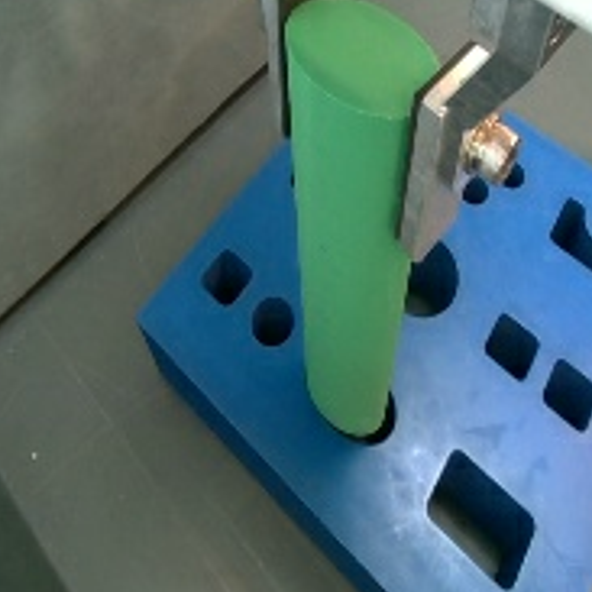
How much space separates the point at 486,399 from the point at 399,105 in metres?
0.16

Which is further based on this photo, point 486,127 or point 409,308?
point 409,308

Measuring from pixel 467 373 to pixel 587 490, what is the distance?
6.5cm

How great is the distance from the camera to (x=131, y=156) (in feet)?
1.18

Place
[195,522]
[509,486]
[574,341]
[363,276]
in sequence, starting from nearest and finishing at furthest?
[363,276], [509,486], [574,341], [195,522]

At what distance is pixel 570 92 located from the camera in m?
0.40

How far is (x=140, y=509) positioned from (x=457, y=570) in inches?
6.51

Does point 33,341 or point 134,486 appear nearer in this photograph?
point 134,486

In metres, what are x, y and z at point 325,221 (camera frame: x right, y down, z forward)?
(0.009, -0.017, 0.151)

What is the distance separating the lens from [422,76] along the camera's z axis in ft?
0.42

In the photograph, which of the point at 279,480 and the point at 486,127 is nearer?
the point at 486,127

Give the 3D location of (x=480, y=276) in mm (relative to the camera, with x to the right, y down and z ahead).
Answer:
(101, -8, 271)

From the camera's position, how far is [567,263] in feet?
0.89

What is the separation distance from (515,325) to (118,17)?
0.966 feet

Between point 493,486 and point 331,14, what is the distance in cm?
17.7

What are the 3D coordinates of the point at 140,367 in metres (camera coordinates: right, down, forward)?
(-0.093, 0.032, 0.313)

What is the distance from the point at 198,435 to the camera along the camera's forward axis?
0.29m

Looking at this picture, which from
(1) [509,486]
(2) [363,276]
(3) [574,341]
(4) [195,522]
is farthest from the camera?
(4) [195,522]

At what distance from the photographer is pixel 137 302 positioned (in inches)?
13.03

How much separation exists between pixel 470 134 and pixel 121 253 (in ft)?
0.91

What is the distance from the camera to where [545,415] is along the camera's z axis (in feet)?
0.78

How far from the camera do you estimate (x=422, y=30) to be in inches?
16.97

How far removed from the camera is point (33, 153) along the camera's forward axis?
326 millimetres
